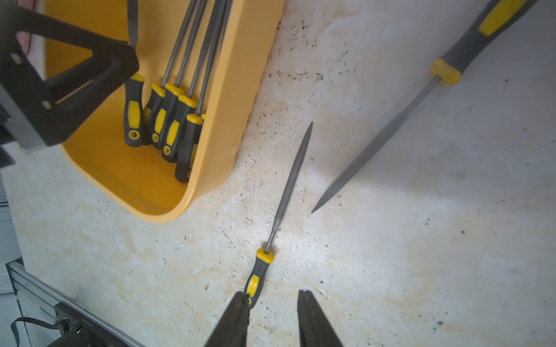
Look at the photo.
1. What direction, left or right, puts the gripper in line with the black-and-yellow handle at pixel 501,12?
right
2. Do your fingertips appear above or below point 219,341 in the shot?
above
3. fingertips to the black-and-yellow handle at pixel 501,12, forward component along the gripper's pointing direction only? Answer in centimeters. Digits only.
5.9
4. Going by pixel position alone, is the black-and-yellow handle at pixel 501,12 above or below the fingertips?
above
